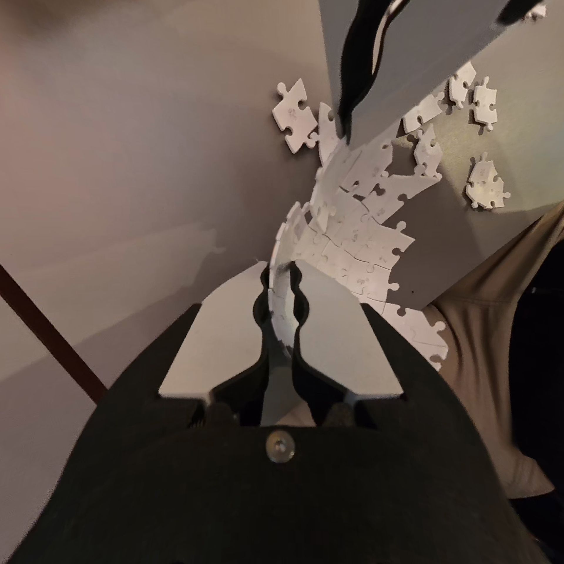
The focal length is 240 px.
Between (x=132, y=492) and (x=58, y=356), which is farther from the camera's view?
(x=58, y=356)

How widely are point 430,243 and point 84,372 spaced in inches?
10.41

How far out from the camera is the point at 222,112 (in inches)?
5.33

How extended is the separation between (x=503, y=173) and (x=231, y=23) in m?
0.26

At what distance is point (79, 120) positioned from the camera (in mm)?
114

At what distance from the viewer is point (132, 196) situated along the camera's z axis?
0.12 meters

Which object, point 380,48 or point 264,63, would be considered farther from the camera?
point 264,63

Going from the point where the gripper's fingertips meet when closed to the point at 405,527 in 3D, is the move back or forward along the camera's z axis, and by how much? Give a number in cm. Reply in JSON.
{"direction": "back", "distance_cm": 10.4}

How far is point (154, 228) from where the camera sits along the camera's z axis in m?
0.13

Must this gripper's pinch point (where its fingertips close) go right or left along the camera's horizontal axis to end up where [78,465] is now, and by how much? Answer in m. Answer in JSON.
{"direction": "left", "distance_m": 0.043}

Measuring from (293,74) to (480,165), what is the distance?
0.18 metres

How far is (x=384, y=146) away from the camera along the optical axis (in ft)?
0.47

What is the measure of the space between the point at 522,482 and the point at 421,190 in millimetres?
363

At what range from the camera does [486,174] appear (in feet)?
0.70

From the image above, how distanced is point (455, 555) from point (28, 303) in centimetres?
18.5

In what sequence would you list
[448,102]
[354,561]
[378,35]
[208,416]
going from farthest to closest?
[448,102], [378,35], [208,416], [354,561]

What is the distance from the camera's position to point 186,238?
0.448 ft

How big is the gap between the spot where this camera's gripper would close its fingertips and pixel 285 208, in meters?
0.04

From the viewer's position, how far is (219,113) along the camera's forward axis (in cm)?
13.5

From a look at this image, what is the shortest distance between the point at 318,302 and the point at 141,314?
0.10m

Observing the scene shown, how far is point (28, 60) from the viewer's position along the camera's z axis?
4.15 inches

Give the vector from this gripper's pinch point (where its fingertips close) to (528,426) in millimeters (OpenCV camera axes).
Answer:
(261, 163, 108)

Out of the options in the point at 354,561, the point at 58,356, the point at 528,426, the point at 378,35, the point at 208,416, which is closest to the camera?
the point at 354,561

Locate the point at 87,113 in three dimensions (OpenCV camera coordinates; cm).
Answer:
(-9.4, -8.2, 11.5)

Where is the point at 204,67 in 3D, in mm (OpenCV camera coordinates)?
(-43, -118, 129)

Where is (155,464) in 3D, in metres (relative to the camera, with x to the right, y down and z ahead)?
(-0.025, 0.036, 0.046)
